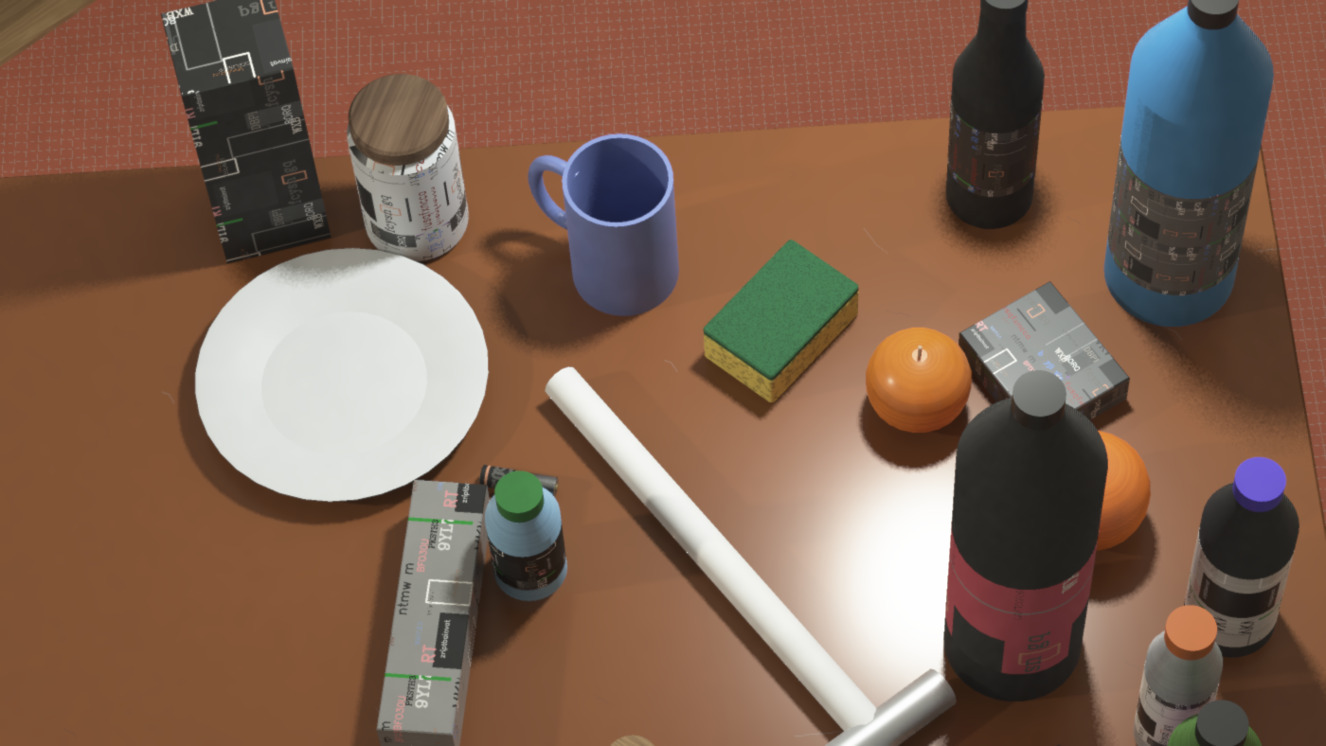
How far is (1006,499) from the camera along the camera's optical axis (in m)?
1.977

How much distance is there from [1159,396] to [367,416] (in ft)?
1.723

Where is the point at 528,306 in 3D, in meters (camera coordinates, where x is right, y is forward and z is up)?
(-0.091, 2.346, 0.045)

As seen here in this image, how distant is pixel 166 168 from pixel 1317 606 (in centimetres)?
84.3

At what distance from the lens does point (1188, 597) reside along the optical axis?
2179 mm

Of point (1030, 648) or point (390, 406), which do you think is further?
point (390, 406)

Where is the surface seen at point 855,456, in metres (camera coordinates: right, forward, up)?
(0.127, 2.277, -0.055)

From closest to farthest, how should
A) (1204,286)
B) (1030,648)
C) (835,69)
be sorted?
(1030,648) < (1204,286) < (835,69)

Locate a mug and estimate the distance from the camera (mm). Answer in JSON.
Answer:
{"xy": [616, 193], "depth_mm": 2336}

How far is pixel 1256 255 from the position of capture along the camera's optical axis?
2.345m

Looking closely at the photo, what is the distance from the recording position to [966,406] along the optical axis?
2293 millimetres

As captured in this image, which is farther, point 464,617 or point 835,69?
point 835,69

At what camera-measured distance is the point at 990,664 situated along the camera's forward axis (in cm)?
214.5

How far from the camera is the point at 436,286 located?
7.670ft

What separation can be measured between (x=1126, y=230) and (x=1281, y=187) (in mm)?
1279

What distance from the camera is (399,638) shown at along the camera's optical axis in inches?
85.79

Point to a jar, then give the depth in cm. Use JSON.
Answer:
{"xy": [407, 167], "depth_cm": 226.9}

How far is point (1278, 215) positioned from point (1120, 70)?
0.763ft

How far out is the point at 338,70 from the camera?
11.835 ft
